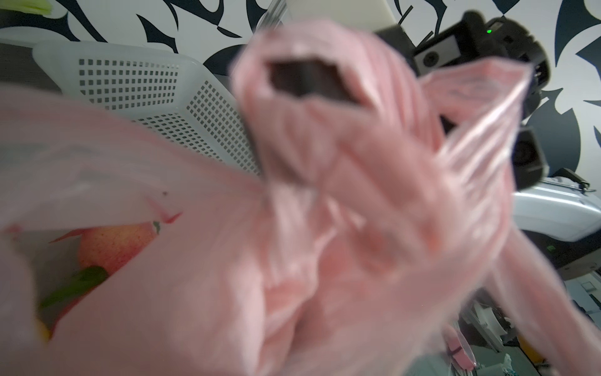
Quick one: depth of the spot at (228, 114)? approximately 47.1 centimetres
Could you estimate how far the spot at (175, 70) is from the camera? approximately 41.9 centimetres
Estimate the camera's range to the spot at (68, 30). approximately 38.4 centimetres
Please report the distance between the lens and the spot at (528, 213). approximately 22.1 centimetres
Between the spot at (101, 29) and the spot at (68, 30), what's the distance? approximately 5.0 centimetres
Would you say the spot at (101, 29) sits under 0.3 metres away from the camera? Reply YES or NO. NO
